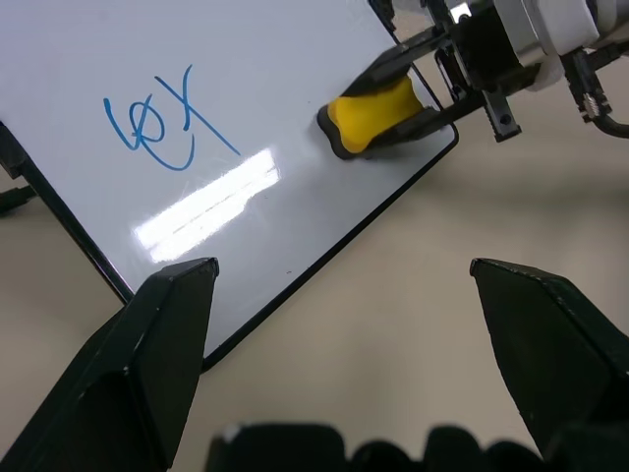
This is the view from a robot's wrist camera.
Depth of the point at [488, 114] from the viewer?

8.4 inches

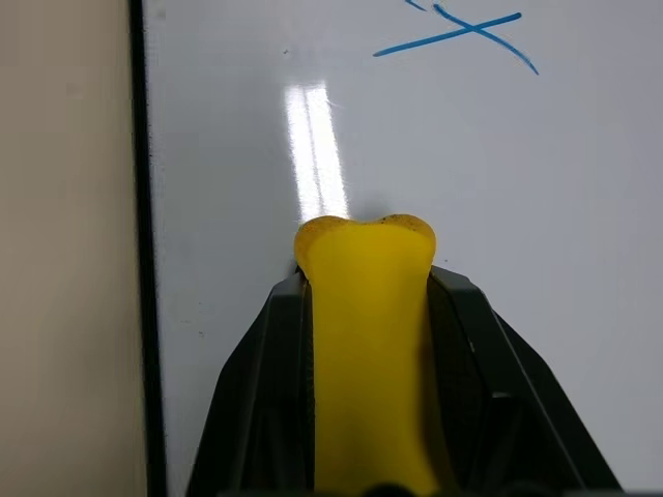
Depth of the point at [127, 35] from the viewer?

4.8 inches

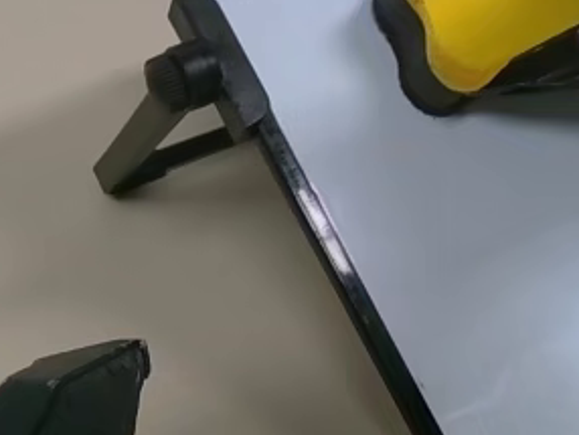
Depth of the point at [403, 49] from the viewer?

7.4 inches

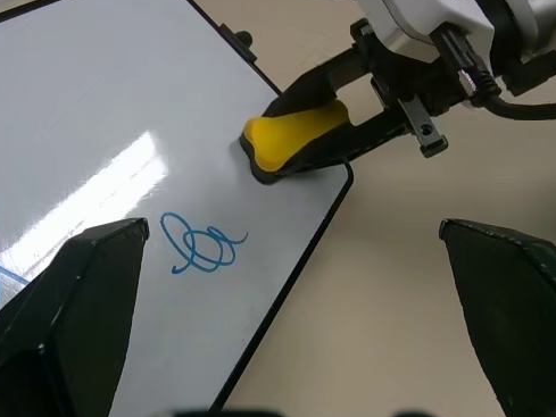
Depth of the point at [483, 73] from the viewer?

6.2 inches

